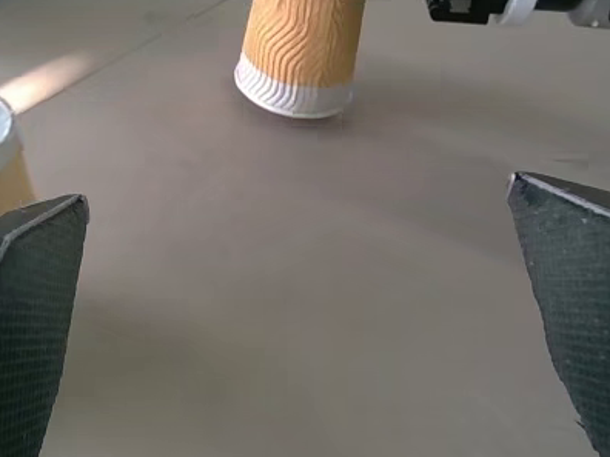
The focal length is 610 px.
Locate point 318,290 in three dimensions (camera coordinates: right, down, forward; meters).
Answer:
(0.005, 0.025, 0.252)

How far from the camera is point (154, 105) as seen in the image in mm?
344

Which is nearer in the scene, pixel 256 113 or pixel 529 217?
pixel 529 217

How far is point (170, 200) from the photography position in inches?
10.98

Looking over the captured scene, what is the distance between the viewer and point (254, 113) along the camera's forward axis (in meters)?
0.35

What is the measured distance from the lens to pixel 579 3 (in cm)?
29.5

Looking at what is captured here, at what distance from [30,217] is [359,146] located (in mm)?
276

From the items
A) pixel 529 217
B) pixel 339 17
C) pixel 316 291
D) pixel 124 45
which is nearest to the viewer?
pixel 529 217

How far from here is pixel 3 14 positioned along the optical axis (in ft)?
1.33

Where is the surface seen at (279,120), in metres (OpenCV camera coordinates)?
(-0.015, -0.063, 0.351)

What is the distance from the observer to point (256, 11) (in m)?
0.34

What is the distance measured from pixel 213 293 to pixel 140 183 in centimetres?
7.9

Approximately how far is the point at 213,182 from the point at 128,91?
102mm

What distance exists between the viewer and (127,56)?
388 mm

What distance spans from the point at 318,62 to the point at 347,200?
87mm

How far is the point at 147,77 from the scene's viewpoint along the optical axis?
37.0 centimetres

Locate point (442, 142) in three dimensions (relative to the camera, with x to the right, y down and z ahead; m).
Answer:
(0.080, -0.051, 0.361)

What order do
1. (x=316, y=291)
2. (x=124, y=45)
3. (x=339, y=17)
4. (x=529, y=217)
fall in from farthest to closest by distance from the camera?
1. (x=124, y=45)
2. (x=339, y=17)
3. (x=316, y=291)
4. (x=529, y=217)

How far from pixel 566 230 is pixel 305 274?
17.2 cm

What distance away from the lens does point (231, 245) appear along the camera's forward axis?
0.862 ft

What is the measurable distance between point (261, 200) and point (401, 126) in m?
0.12

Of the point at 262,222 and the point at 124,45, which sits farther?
the point at 124,45

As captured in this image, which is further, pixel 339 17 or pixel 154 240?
pixel 339 17
